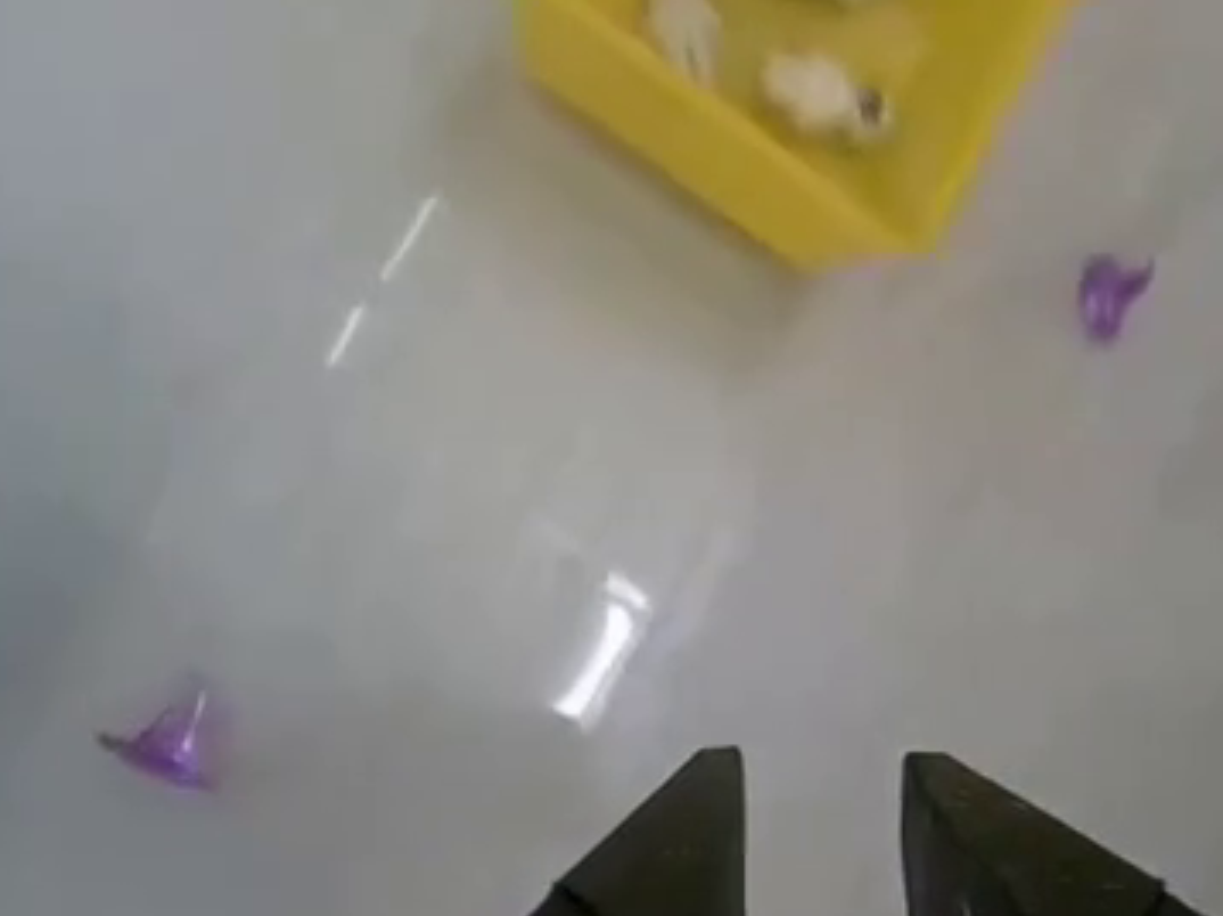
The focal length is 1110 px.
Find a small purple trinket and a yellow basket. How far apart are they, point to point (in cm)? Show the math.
Small purple trinket: pixel (1115, 285), depth ≈ 32.3 cm
Yellow basket: pixel (941, 42), depth ≈ 30.0 cm
Gap in the image plane ≈ 8.1 cm
Depth gap = 32.3 − 30.0 = 2.3 cm
Total distance = √(gap in the image plane² + depth gap²) = √(8.1² + 2.3²) = 8.4 cm
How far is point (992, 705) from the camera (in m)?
0.303
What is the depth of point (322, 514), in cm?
25.1
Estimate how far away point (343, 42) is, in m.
0.258
